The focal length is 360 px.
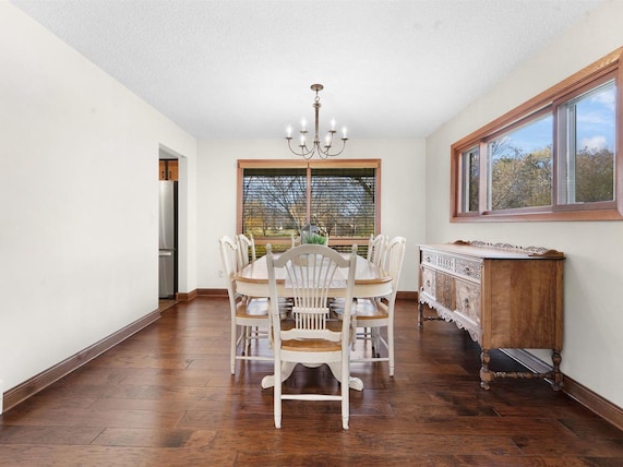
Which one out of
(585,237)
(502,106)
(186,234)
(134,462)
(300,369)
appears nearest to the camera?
(134,462)

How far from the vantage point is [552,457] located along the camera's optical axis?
1.76 m

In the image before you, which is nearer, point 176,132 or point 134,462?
point 134,462

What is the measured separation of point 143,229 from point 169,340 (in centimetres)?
125

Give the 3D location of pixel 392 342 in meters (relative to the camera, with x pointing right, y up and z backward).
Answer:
(0.58, -0.79, -2.67)

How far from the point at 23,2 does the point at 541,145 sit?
3.73m

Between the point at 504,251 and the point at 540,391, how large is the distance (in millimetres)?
1009

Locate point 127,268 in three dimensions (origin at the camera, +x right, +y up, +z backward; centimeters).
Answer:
(-181, -35, -353)

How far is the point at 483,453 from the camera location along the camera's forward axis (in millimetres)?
1774

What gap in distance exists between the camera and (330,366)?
254 centimetres

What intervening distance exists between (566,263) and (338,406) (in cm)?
176

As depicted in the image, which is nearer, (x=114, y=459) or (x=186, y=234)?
(x=114, y=459)

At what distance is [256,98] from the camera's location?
3.75 metres

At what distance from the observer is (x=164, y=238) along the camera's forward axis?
5.24 metres

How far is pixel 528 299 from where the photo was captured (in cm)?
244

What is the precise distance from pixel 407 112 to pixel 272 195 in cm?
231

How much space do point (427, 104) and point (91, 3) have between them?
3.14 meters

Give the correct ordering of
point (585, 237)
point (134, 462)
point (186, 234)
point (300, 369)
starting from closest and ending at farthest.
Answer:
point (134, 462) → point (585, 237) → point (300, 369) → point (186, 234)

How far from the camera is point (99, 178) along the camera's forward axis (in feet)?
10.0

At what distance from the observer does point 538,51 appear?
2.81 metres

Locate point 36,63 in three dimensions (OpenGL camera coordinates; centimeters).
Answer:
(-183, 113, -236)

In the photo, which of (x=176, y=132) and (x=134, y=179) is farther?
(x=176, y=132)

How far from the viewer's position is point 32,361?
2311mm
